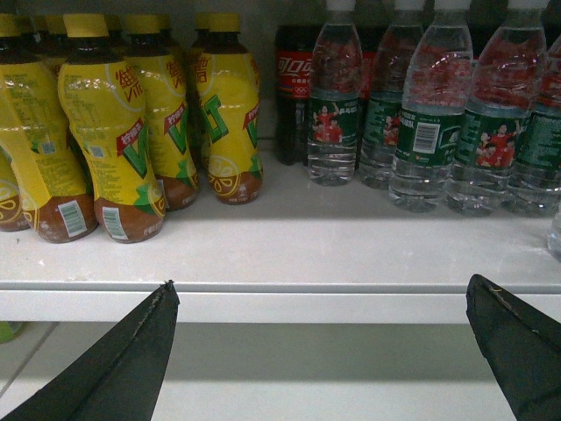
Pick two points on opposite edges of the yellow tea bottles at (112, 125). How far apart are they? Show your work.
Actual size: about 6.4 cm
Edge pixels: (74, 137), (146, 115)
Apparent size = sqrt((146 - 74)^2 + (137 - 115)^2) = 75 px
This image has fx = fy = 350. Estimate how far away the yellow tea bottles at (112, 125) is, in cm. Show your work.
Depth = focal length * actual size / apparent size = 350 * 6.4 / 75 = 29.9 cm
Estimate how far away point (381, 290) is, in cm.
31.7
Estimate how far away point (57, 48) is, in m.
0.317
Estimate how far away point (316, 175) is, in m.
0.482
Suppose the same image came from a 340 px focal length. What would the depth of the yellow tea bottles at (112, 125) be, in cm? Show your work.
Depth = focal length * actual size / apparent size = 340 * 6.4 / 75 = 29.0 cm
